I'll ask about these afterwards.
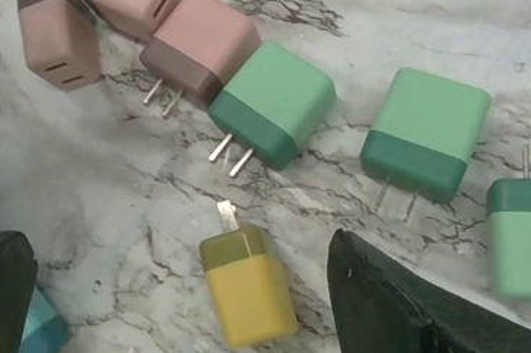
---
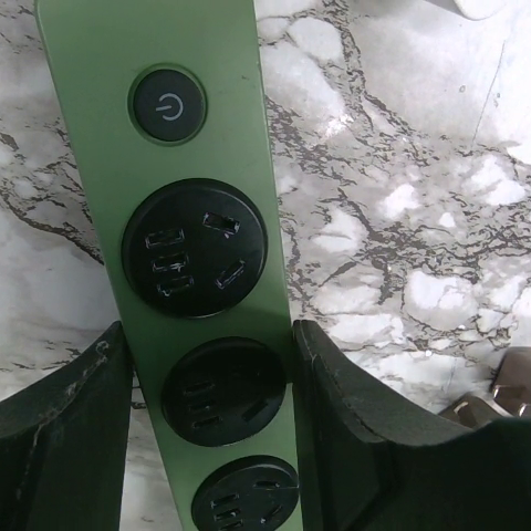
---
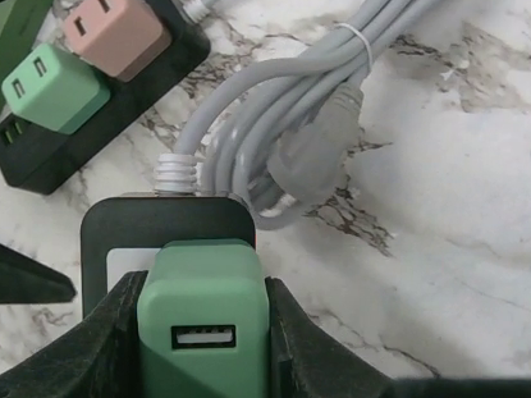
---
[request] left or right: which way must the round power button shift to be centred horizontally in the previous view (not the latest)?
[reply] Right
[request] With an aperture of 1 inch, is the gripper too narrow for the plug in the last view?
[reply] Yes
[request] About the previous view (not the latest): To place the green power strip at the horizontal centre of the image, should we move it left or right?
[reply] Right
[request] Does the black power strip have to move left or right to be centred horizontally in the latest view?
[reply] Right
